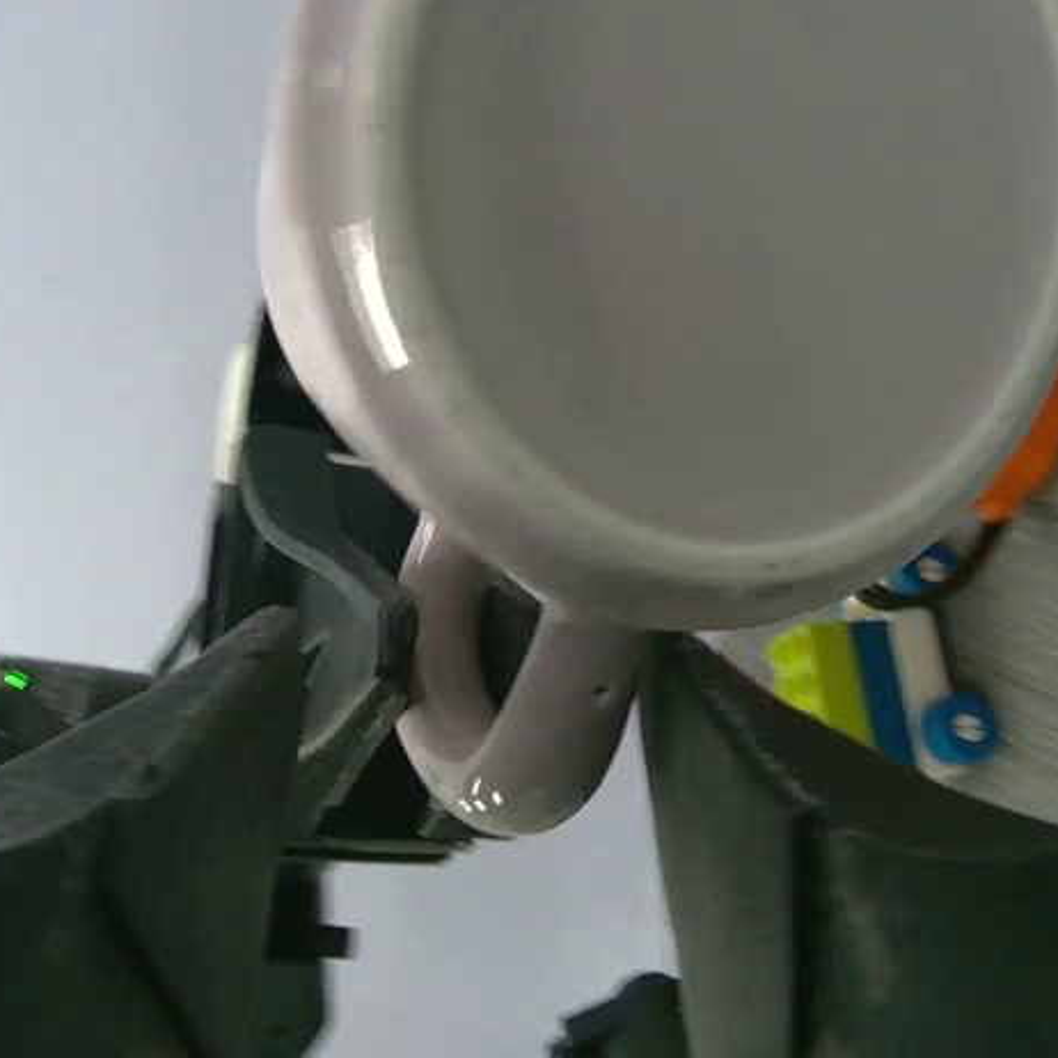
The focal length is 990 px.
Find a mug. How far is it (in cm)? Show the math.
Pixel: (678, 193)
Edge pixels: (312, 397), (1043, 397)
Apparent size = 1043 - 312 = 731 px
Physical size ~ 7.5 cm
Distance from the camera = focal length * physical size / apparent size = 990 * 7.5 / 731 = 10.2 cm
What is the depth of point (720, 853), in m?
0.099
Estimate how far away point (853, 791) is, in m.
0.082
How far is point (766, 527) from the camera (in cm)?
9.9
